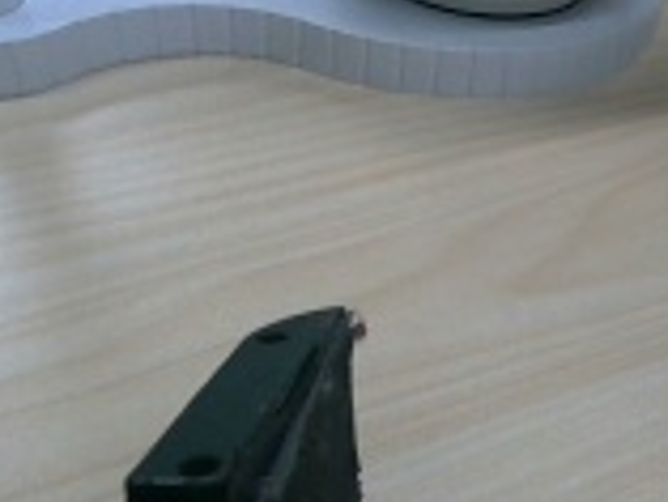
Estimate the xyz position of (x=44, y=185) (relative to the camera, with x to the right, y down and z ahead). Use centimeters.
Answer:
(-6.5, -1.5, 23.3)

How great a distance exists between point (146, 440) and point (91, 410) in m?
0.01

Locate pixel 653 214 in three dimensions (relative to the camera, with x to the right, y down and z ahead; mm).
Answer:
(84, -10, 234)

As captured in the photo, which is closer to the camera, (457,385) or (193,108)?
(457,385)

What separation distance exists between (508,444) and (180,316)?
0.07 metres

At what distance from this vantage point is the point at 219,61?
0.28 m

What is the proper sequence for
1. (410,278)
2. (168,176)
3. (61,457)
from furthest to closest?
(168,176) → (410,278) → (61,457)

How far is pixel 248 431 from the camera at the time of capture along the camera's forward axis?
0.08 m

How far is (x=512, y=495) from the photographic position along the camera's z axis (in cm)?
16.6

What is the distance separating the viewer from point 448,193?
23.7 cm

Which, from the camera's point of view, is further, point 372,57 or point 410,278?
point 372,57

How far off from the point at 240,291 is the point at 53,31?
99 mm

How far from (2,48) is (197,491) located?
0.691ft

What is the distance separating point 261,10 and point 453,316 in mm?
118

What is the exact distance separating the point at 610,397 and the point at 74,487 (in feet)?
0.34

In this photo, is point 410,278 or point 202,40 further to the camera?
point 202,40

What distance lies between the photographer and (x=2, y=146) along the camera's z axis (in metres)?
0.24

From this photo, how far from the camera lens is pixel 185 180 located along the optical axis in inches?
9.30

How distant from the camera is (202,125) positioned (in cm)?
25.5

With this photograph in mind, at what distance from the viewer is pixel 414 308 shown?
0.20m

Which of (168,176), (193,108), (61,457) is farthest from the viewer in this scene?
(193,108)

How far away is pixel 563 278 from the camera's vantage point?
21.3 centimetres

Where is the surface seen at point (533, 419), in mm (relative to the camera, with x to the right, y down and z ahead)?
(40, 34, 180)
